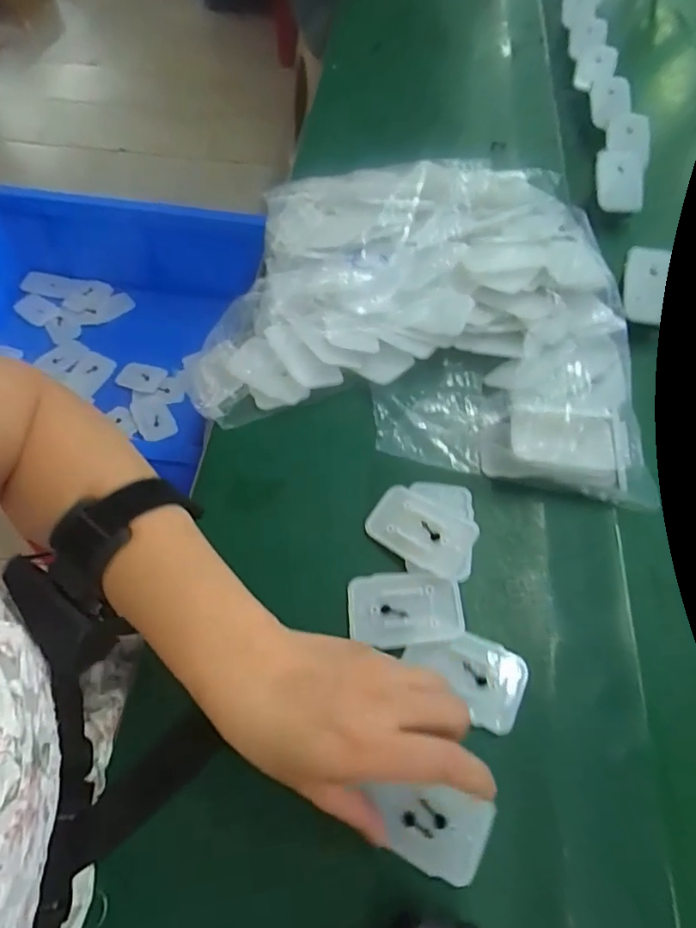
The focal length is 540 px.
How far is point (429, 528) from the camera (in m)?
0.35
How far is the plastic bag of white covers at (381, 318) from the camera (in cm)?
42.6
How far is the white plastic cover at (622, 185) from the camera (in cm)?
53.0
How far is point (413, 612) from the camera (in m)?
0.33
